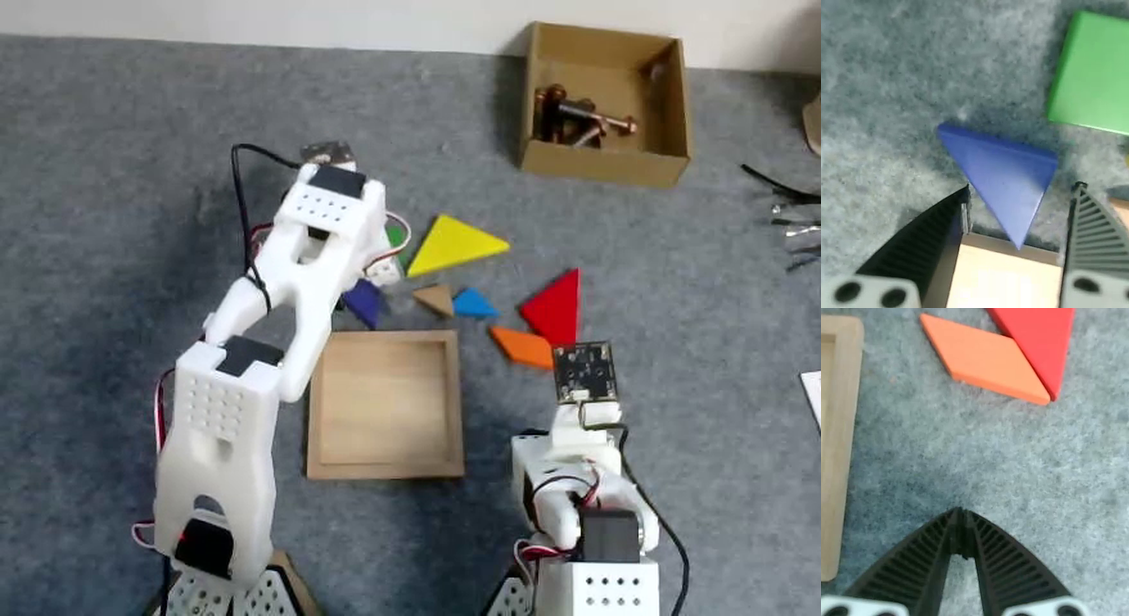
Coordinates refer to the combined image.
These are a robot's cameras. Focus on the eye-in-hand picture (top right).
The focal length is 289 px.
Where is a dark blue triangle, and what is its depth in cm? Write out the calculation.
Pixel: (997, 174)
Edges: (975, 189), (1035, 146)
Apparent span = √((1035 − 975)² + (189 − 146)²) = 74 px
Physical span ≈ 3.0 cm
Distance = focal length × physical span / apparent span = 289 × 3.0 / 74 = 11.7 cm
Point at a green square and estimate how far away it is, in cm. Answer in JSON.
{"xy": [1113, 74], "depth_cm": 9.4}
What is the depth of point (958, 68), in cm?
10.6
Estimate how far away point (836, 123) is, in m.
0.119
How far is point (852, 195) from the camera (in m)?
0.135
